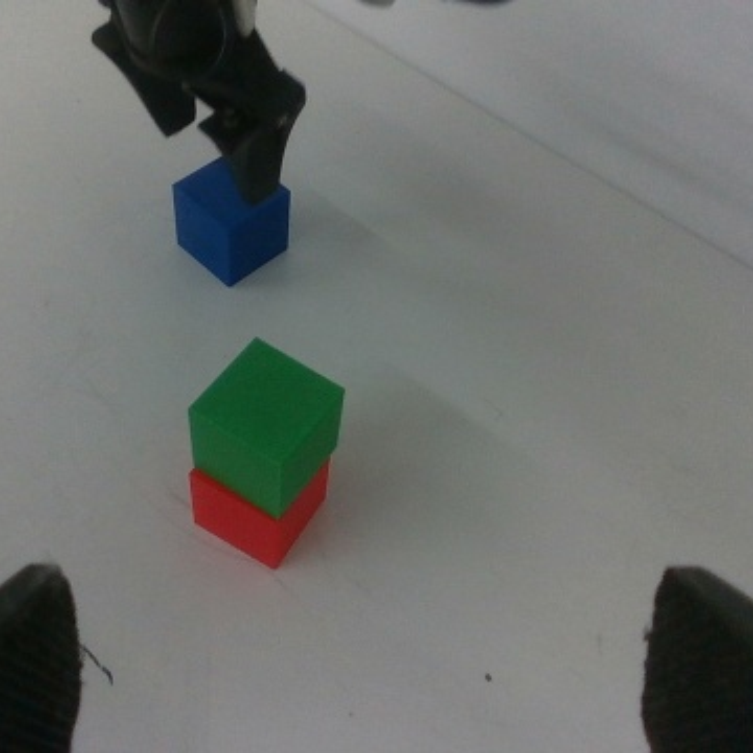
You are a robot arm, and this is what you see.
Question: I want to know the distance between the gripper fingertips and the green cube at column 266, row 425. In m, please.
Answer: I estimate 0.288 m.

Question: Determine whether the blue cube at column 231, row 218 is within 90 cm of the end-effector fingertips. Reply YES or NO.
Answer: YES.

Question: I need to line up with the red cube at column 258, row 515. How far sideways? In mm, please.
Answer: My estimate is 34 mm left.

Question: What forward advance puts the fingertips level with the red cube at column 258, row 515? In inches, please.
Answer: About 11.6 in.

